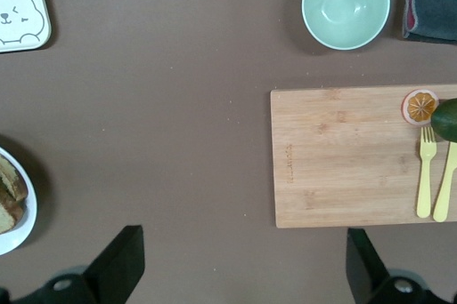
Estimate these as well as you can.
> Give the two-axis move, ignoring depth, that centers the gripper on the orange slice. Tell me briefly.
Approximately 247 mm to the right and 26 mm up.
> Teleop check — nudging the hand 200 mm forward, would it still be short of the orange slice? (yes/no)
yes
